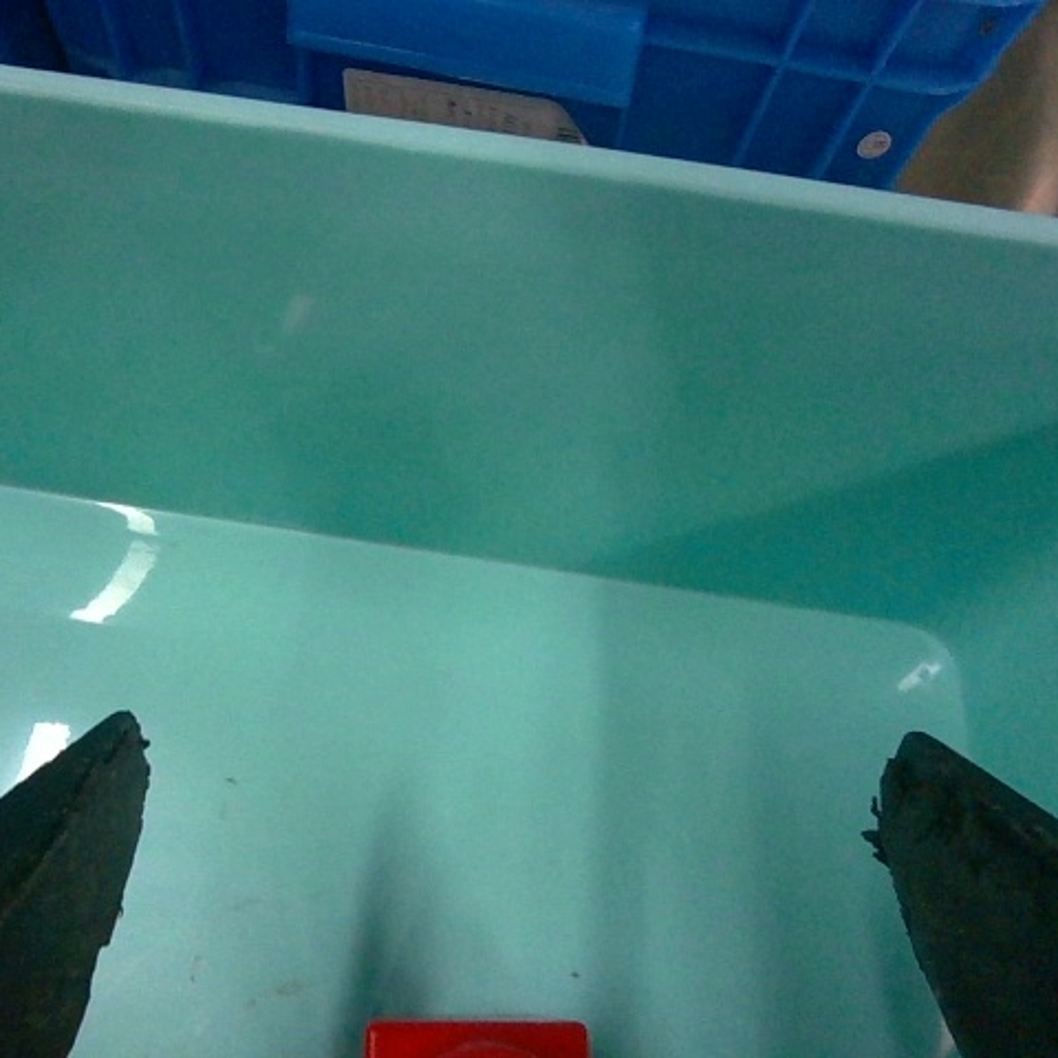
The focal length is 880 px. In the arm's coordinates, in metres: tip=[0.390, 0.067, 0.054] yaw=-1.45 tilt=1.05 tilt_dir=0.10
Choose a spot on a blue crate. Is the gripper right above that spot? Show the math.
Blue crate: pixel (827, 89)
Going straight down, the gripper lands at: (466, 870)
Gap right in the image ≈ 0.107 m
Gap up in the image ≈ 0.226 m
Image right, in the arm's axes = (cos(yaw), sin(yaw)) = (cos(-1.45), sin(-1.45)) = (0.121, -0.993)
Image up, in the arm's axes = (-sin(yaw), cos(yaw)) = (0.993, 0.121)
Move = gap right · image right + gap up · image up = 0.107 · (0.121, -0.993) + 0.226 · (0.993, 0.121) = (0.237, -0.079) m
Target = tip + move = (0.390, 0.067) + (0.237, -0.079) = (0.627, -0.012) m
Distance to move = √(0.237² + (-0.079)²) = 0.250 m
Lined up (within 0.02 m)? 0.250 ≥ 0.02, so no
